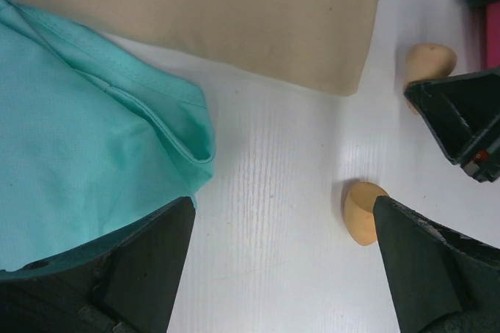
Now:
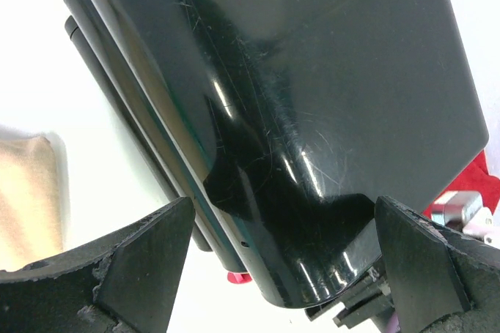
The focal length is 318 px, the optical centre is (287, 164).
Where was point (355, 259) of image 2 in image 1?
moved
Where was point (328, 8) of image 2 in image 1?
out of view
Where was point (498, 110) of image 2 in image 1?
out of view
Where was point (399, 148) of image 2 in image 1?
out of view
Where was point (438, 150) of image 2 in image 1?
out of view
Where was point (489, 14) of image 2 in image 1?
out of view
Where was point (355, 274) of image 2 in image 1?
moved
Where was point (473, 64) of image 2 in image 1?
out of view
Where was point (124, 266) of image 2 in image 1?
on the gripper
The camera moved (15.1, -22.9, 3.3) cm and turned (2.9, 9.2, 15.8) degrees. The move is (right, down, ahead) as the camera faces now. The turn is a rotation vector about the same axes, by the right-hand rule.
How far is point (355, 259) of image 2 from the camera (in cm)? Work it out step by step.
Match in image 1: it moved, so can't triangulate
Estimated depth ~ 14.3 cm
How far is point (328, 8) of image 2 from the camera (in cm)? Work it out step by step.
Match in image 1: out of view, so can't triangulate
Estimated depth ~ 13.7 cm
